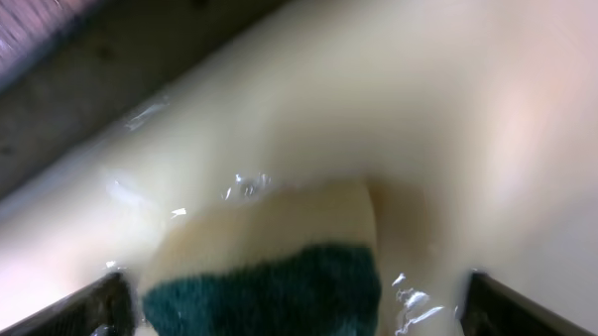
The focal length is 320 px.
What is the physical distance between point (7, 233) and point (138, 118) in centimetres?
5.5

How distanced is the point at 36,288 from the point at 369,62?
0.383ft

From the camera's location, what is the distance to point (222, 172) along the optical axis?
0.082 metres

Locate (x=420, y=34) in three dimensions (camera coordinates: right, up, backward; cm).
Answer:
(2.7, 3.0, -7.2)

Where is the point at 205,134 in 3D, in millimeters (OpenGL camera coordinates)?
(-23, 8, -79)

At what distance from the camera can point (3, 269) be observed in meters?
0.094

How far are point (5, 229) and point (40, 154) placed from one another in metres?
0.028

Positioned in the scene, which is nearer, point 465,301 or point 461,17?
point 461,17

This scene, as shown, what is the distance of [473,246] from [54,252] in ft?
0.396

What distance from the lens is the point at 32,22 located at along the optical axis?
0.071 m

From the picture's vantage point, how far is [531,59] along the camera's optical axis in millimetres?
74

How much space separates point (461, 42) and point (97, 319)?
10.8cm

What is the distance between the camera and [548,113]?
0.078 m

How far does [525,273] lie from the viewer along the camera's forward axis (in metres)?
0.093

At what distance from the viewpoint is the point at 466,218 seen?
0.087 meters

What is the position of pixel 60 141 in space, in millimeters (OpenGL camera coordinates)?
(-60, 7, -80)

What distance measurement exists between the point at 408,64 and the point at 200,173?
0.057 metres

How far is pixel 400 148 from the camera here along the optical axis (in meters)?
0.081

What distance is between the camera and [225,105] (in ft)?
0.252

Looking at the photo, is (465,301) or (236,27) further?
(465,301)
